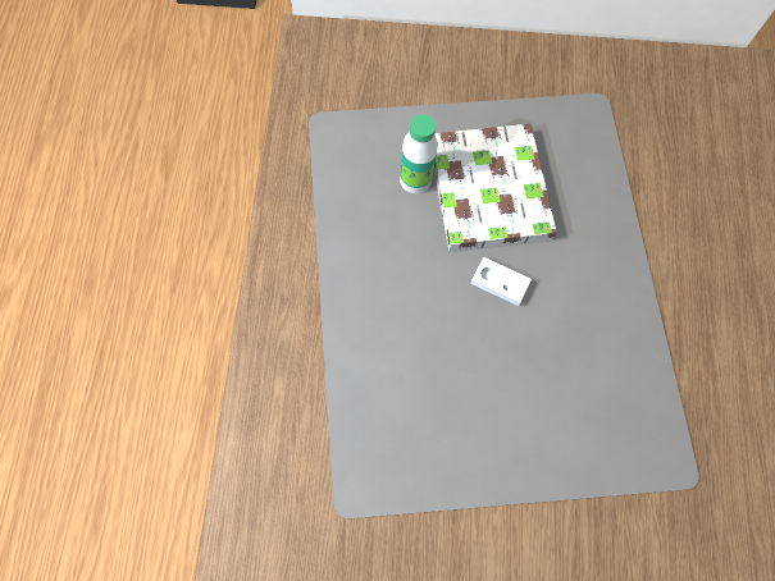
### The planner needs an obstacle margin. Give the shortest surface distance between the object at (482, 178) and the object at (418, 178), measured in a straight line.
about 0.5 cm

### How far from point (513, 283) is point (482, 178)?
about 14.6 cm

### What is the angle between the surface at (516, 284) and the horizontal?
about 0 degrees

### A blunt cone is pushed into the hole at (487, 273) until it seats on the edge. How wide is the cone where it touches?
about 1.8 cm

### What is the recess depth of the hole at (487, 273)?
about 1.0 cm

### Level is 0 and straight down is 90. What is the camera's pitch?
about 69 degrees

